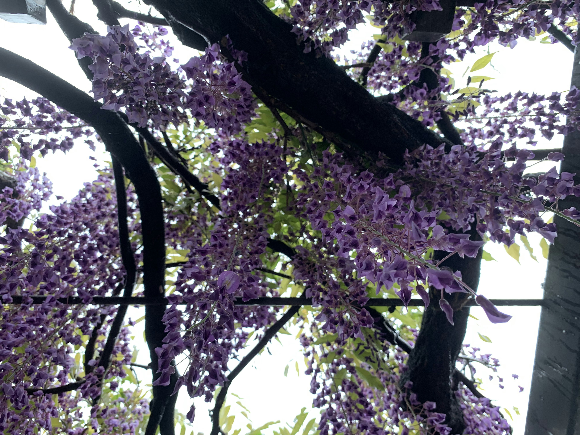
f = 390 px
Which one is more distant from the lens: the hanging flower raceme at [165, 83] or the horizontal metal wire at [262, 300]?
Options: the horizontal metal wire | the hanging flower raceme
the horizontal metal wire
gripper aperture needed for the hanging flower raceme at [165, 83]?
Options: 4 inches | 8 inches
4 inches
